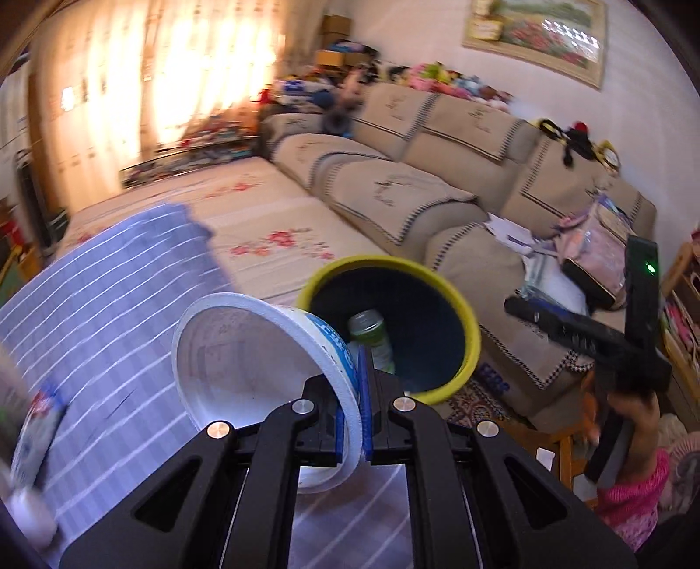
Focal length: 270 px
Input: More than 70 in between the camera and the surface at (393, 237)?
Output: No
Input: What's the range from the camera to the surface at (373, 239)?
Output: 50.0 in
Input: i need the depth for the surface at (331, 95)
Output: 72.0 in
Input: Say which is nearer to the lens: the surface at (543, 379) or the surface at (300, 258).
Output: The surface at (543, 379)
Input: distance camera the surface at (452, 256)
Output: 35.9 in
